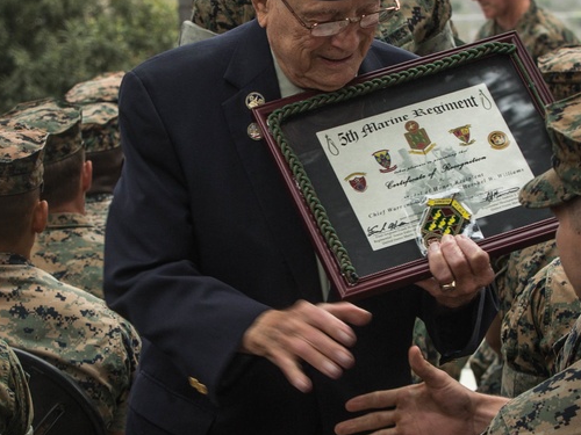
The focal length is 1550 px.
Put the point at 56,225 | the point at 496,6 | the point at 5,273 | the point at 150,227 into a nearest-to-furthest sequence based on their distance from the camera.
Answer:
1. the point at 150,227
2. the point at 5,273
3. the point at 56,225
4. the point at 496,6

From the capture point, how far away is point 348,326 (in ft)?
10.4

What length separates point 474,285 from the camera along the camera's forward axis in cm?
326

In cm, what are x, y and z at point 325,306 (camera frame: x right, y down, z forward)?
(7, 18, 308)

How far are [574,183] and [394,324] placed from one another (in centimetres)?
58

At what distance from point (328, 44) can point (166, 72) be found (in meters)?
0.39

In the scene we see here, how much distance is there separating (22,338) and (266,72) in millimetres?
1726

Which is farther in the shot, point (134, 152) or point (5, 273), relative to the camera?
point (5, 273)

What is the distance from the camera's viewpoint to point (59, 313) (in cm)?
502

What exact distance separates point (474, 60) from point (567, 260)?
1.84 feet

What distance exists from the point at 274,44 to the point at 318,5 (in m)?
0.18

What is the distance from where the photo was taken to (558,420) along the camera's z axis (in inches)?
125

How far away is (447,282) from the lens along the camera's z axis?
325cm

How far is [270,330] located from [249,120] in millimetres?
636

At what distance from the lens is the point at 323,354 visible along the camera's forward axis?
294 centimetres

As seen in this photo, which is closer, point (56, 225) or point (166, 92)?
point (166, 92)

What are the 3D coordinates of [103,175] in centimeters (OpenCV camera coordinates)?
(-89, -20, 732)

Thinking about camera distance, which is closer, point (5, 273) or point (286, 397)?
point (286, 397)

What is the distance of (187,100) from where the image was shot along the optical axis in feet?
11.6

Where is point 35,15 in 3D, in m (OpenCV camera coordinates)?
(-3.84, -3.05, 23.20)

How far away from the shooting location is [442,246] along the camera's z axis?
10.7 feet

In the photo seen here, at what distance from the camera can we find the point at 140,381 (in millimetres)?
3642

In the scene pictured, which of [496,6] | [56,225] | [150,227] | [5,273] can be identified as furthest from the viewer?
[496,6]
